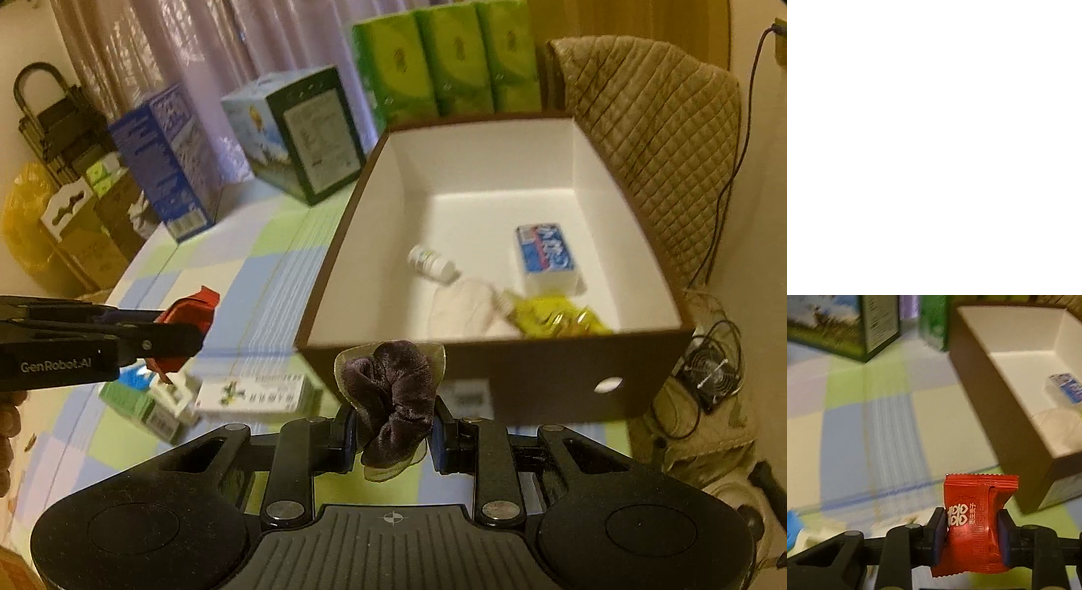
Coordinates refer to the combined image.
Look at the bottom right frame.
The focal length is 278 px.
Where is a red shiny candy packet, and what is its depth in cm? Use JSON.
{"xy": [973, 526], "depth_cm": 14.3}
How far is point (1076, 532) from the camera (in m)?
0.319
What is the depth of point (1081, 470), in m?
0.276
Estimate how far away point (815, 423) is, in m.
0.378
